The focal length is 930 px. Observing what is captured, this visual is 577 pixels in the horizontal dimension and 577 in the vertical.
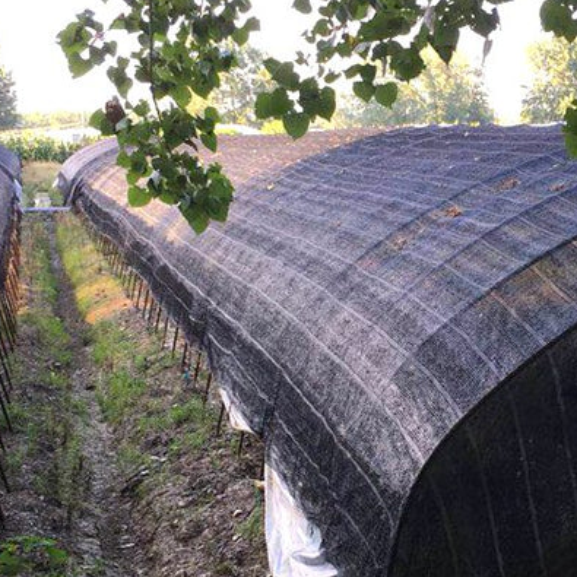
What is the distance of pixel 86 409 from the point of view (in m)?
12.0

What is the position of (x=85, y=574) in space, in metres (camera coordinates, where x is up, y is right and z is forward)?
(-2.29, -1.62, 7.48)

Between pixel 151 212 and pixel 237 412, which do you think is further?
pixel 151 212

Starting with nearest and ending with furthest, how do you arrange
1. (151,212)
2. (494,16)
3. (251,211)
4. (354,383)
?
(494,16) < (354,383) < (251,211) < (151,212)

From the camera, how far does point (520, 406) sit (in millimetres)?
4976

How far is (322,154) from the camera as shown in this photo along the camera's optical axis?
12979mm

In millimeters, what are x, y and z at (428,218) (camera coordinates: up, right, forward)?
(565, 1134, 7463)

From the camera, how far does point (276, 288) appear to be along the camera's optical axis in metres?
8.56

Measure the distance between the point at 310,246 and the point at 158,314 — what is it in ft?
22.1

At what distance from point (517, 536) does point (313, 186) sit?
650cm

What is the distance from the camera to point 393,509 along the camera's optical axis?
5.06 m

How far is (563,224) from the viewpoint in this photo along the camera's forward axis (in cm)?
592

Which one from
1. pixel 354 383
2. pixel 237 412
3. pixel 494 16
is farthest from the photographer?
pixel 237 412

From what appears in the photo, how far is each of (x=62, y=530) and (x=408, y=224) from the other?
4033 millimetres

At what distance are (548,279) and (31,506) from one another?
17.9 ft

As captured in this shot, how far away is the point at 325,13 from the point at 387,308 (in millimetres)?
3230

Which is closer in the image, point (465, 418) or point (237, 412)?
point (465, 418)

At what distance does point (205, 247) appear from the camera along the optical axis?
11341 millimetres

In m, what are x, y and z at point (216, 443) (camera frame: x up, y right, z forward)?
(-1.59, -0.73, 9.57)

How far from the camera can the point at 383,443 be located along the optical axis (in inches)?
214

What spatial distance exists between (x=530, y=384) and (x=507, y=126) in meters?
6.83

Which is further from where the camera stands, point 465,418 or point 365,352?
point 365,352

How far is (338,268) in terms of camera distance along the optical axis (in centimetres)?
775
